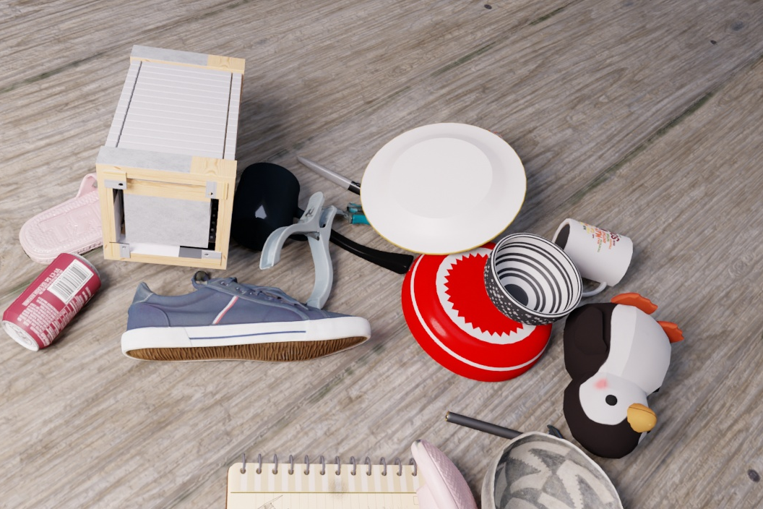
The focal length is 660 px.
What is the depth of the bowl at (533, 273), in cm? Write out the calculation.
Edges: (483, 278), (581, 278)
True size parallel to the image plane ~ 12.4 cm
Size in the image = 581 - 483 = 98 px
Distance from the camera = focal length * true size / size in the image = 660 * 12.4 / 98 = 83.5 cm
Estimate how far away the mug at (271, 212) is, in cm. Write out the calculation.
Edges: (259, 162), (259, 251)
True size parallel to the image plane ~ 12.2 cm
Size in the image = 251 - 162 = 89 px
Distance from the camera = focal length * true size / size in the image = 660 * 12.2 / 89 = 90.5 cm
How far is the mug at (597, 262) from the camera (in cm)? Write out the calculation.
Edges: (565, 218), (604, 289)
True size parallel to the image plane ~ 11.6 cm
Size in the image = sqrt((604 - 565)**2 + (289 - 218)**2) = 81 px
Distance from the camera = focal length * true size / size in the image = 660 * 11.6 / 81 = 94.5 cm
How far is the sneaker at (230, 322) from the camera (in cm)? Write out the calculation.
Edges: (126, 322), (370, 325)
True size parallel to the image plane ~ 29.6 cm
Size in the image = sqrt((370 - 126)**2 + (325 - 322)**2) = 244 px
Distance from the camera = focal length * true size / size in the image = 660 * 29.6 / 244 = 80.1 cm
